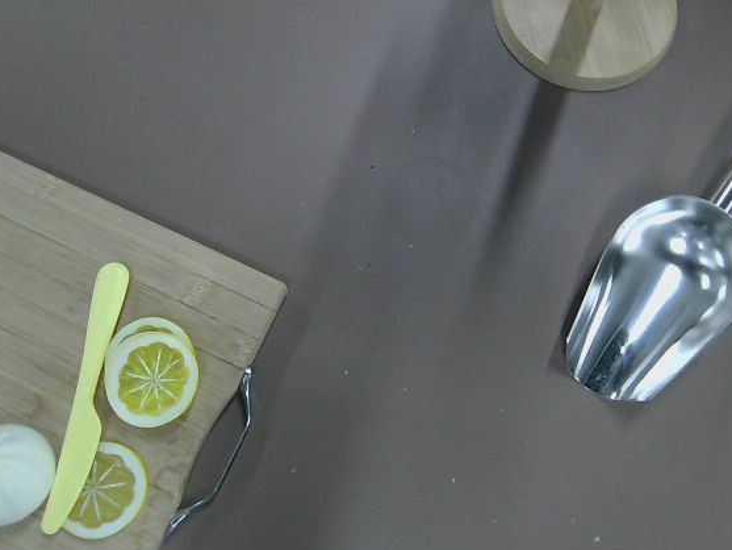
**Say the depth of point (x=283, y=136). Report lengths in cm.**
46.5 centimetres

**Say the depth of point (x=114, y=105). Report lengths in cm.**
46.7 centimetres

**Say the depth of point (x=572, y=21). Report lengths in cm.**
47.7 centimetres

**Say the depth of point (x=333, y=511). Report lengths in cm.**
40.7 centimetres

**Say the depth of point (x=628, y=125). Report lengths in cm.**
47.3 centimetres

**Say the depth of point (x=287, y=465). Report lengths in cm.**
41.2 centimetres

